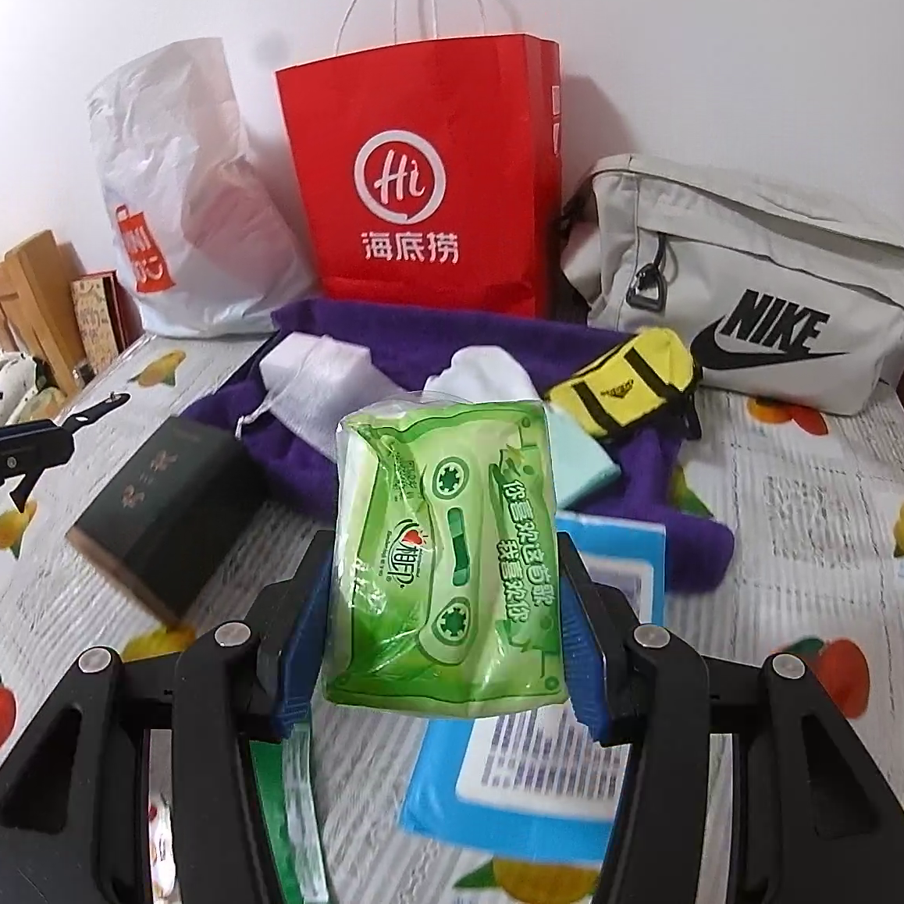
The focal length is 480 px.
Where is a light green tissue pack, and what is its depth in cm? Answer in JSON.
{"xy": [443, 617], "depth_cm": 9.4}
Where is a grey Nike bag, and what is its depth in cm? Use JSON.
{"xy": [790, 292], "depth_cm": 29.4}
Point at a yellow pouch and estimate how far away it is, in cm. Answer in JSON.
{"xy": [642, 380], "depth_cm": 31.8}
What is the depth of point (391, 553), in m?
0.10
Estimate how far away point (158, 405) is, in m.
0.42
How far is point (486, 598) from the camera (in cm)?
9.6
